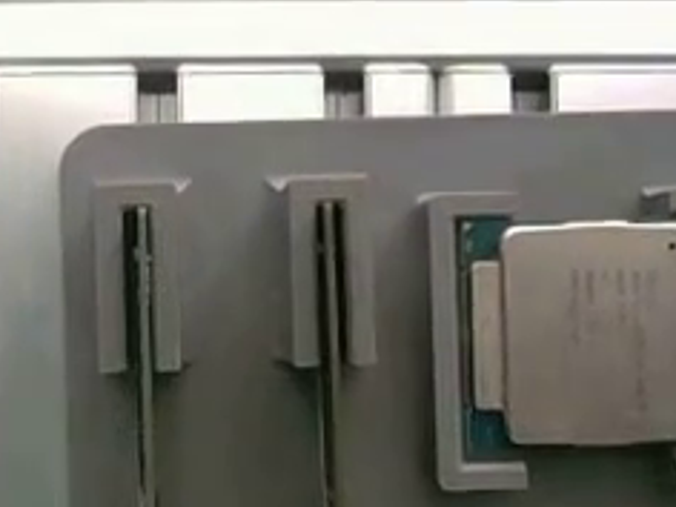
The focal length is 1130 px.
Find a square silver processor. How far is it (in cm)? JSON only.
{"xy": [602, 325], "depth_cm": 21.8}
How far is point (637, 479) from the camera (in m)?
0.230
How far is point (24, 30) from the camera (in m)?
0.242
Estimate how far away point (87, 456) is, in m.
0.232
